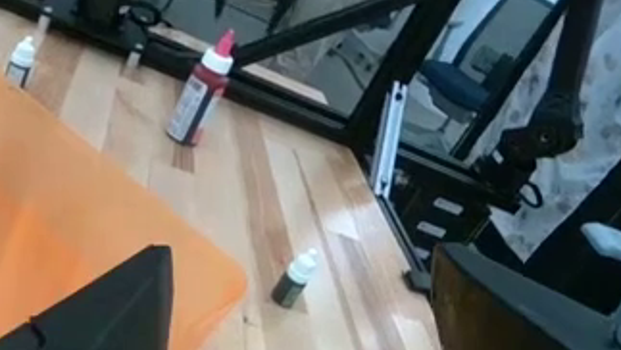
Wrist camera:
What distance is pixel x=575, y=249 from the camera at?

It's roughly 255.1 centimetres from the lens.

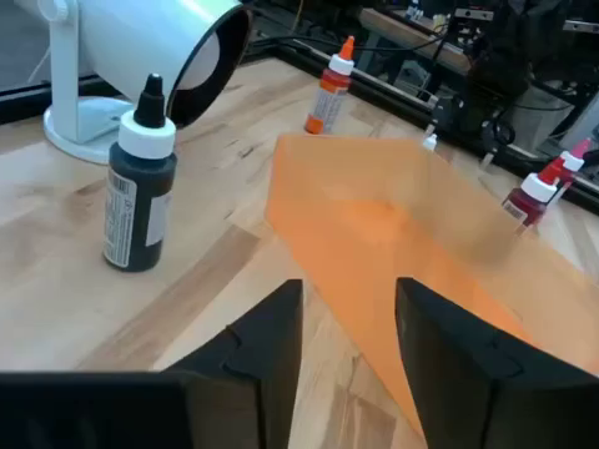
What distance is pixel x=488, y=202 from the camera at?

It's roughly 36.4 centimetres from the lens.

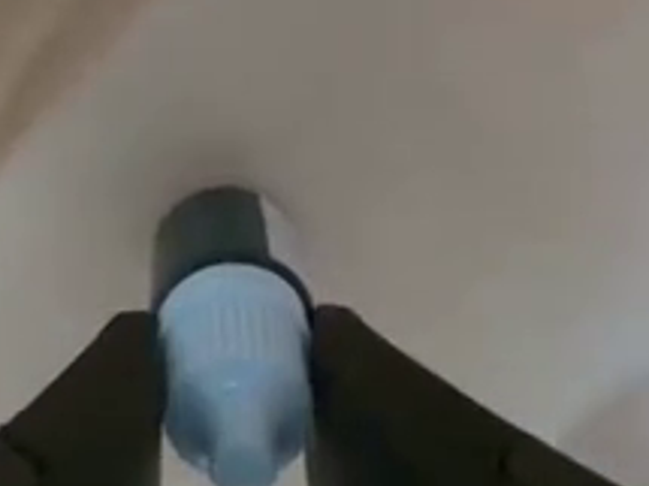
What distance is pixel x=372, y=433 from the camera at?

It's roughly 8.1 centimetres from the lens.

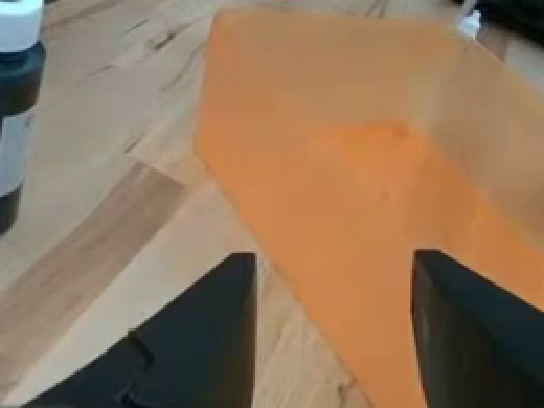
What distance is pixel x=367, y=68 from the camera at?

It's roughly 40.4 centimetres from the lens.

